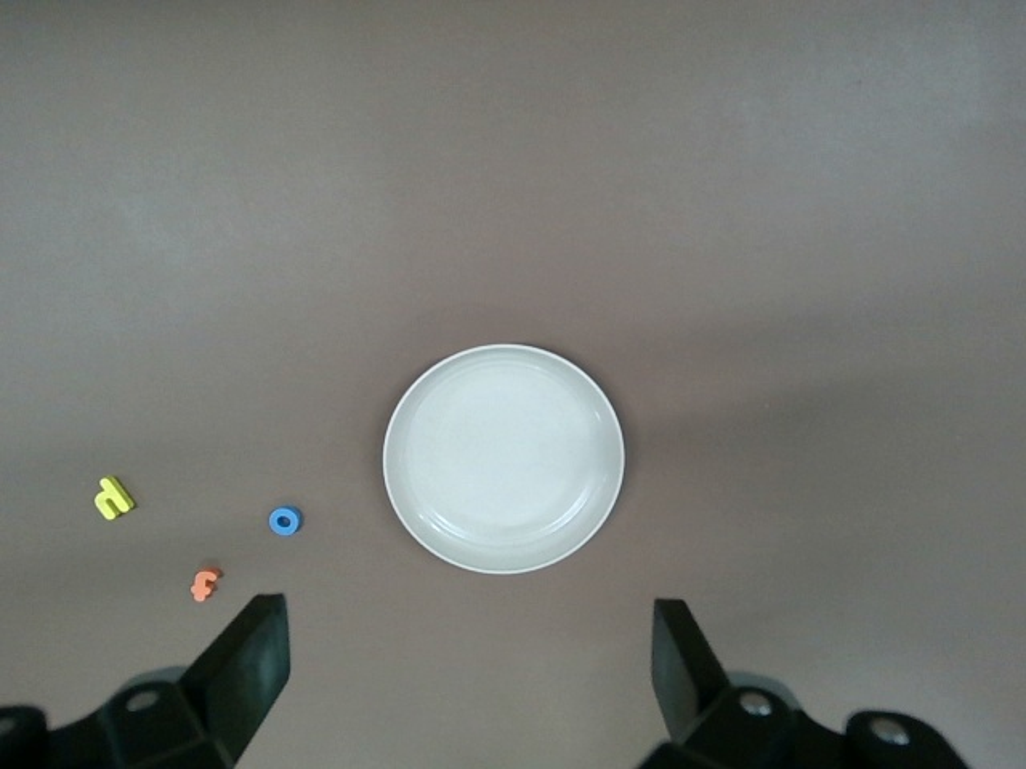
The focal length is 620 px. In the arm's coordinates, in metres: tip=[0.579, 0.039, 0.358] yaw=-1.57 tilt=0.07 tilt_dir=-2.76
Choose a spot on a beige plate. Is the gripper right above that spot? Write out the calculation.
Beige plate: pixel (502, 458)
Where the gripper would land: (487, 381)
Offset right in the image ≈ 0.011 m
Offset up in the image ≈ -0.068 m
Image right, in the arm's axes = (cos(yaw), sin(yaw)) = (cos(-1.57), sin(-1.57)) = (0.001, -1.000)
Image up, in the arm's axes = (-sin(yaw), cos(yaw)) = (1.000, 0.001)
Move = offset right × image right + offset up × image up = 0.011 × (0.001, -1.000) + (-0.068) × (1.000, 0.001) = (-0.068, -0.011) m
New position = tip + move = (0.579, 0.039) + (-0.068, -0.011) = (0.511, 0.028) m
Distance to move = √((-0.068)² + (-0.011)²) = 0.069 m
Lined up (within 0.02 m)? 0.069 ≥ 0.02, so no
